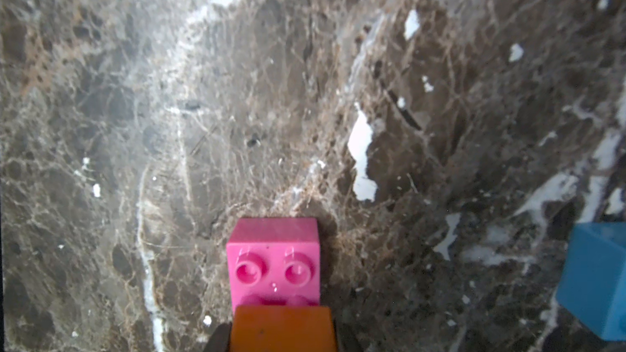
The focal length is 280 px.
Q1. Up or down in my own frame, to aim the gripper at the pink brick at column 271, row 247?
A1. In the gripper's own frame, pointing straight at the pink brick at column 271, row 247 requires the gripper to move up.

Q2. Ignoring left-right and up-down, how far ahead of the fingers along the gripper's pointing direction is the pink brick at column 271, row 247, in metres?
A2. Along where the gripper points, the separation between its tips and the pink brick at column 271, row 247 is 0.011 metres.

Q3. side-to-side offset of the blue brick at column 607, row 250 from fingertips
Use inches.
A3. Measured sideways from the fingers, the position of the blue brick at column 607, row 250 is 4.2 inches to the right.

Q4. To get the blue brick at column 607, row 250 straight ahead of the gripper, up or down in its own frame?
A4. For pointing at the blue brick at column 607, row 250, the required vertical shift in gripper coordinates is up.

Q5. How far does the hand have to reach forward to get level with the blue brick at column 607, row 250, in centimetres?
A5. The axial distance from the jaws to the blue brick at column 607, row 250 is 1.0 centimetres.

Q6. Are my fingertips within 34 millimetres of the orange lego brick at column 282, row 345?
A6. Yes

